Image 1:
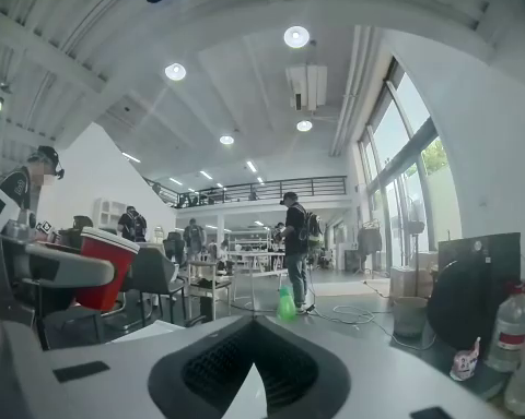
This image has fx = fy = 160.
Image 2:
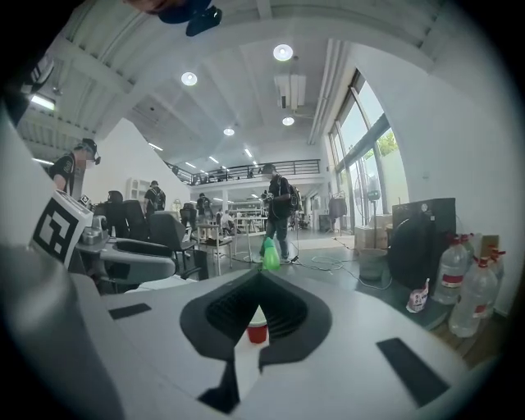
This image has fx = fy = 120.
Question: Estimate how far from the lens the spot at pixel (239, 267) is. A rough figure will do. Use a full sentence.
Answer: Looking through the camera, the spot at pixel (239, 267) is about 1.8 metres away.

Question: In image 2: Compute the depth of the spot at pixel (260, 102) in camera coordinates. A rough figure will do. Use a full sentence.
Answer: The spot at pixel (260, 102) lies at roughly 4.4 metres from the camera.

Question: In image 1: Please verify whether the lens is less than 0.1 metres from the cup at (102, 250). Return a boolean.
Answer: false

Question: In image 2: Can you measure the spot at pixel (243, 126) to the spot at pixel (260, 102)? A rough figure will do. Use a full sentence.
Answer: Measured point to point, the spot at pixel (243, 126) and the spot at pixel (260, 102) are 1.6 metres apart.

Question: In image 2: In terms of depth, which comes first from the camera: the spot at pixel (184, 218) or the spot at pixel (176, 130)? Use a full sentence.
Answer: Of the spot at pixel (184, 218) and the spot at pixel (176, 130), the one in front from the camera's view is the spot at pixel (184, 218).

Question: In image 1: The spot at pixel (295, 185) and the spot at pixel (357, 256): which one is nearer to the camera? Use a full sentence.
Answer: The spot at pixel (295, 185) and the spot at pixel (357, 256) differ in depth, and the closer of them is the spot at pixel (357, 256).

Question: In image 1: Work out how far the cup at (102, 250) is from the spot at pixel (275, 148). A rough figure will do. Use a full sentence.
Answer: A straight line from the cup at (102, 250) to the spot at pixel (275, 148) would be 7.4 metres long.

